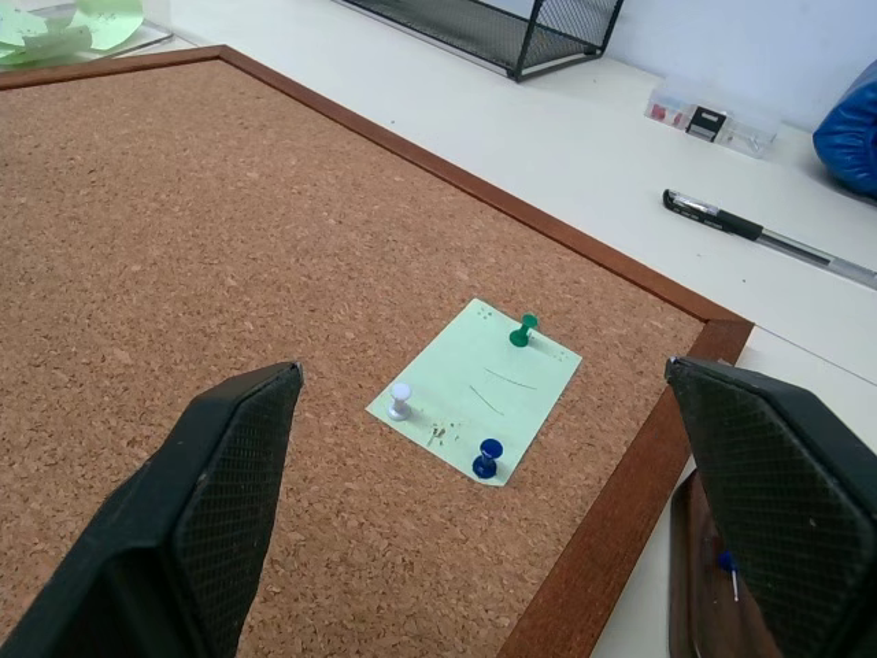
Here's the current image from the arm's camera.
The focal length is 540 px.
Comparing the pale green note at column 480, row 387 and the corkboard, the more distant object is the corkboard.
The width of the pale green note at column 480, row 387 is 50 mm.
